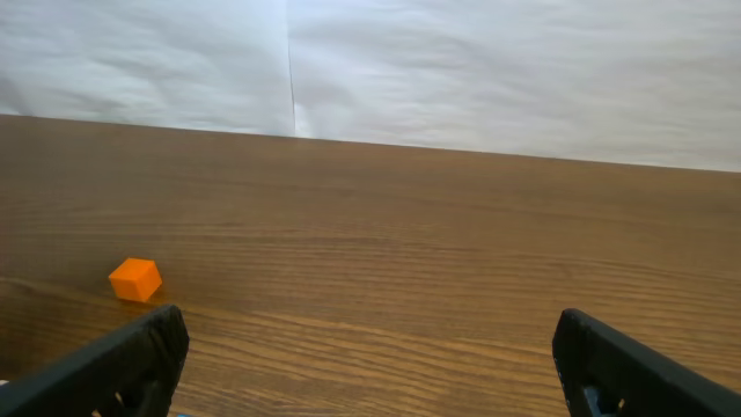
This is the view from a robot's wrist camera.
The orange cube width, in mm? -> ~42 mm
